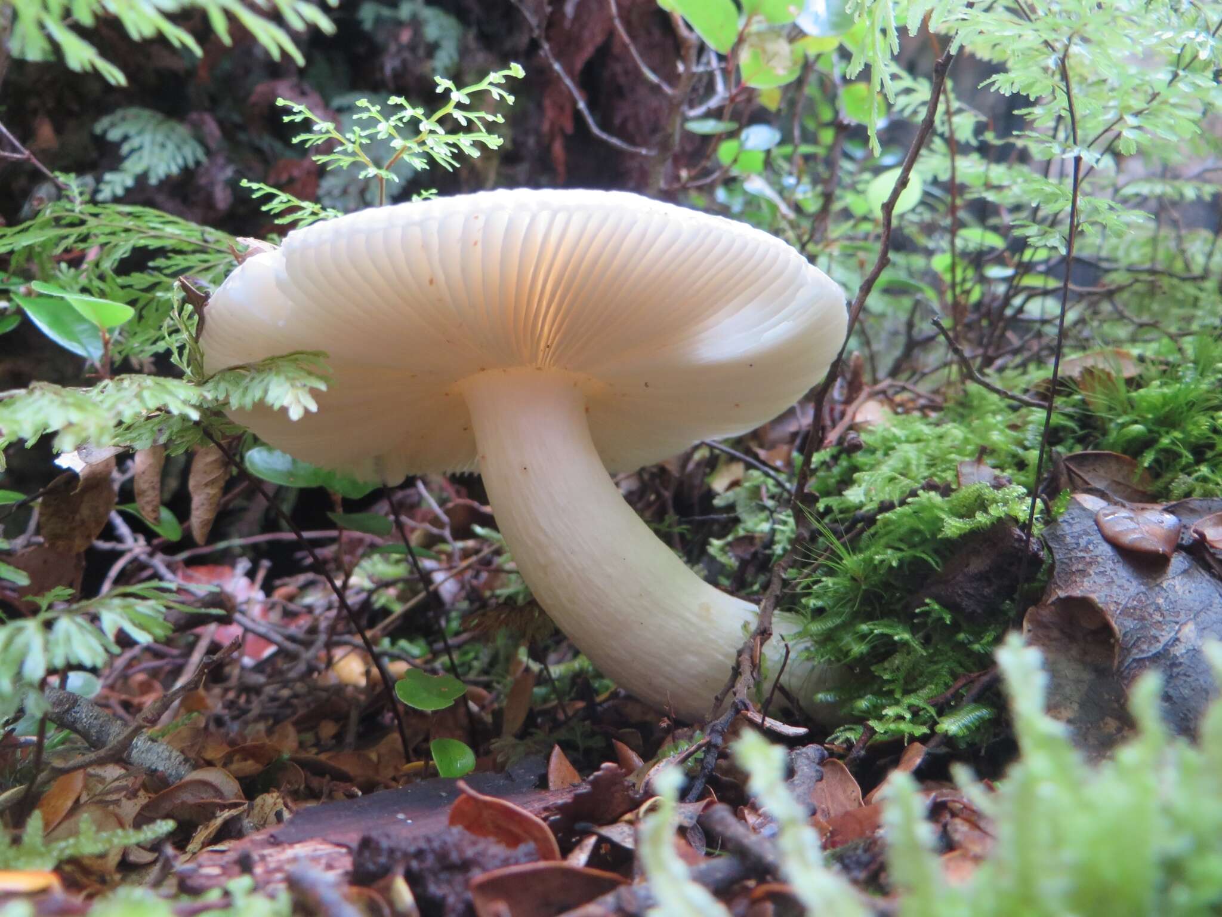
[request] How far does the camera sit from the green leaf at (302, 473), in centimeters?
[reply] 16.2cm
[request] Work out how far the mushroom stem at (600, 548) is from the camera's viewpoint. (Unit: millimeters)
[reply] 143mm
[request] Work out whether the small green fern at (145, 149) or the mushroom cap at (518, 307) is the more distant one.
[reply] The small green fern
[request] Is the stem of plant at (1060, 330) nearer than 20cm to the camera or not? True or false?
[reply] True
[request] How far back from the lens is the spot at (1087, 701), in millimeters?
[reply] 113mm
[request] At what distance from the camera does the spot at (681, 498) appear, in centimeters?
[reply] 20.0cm
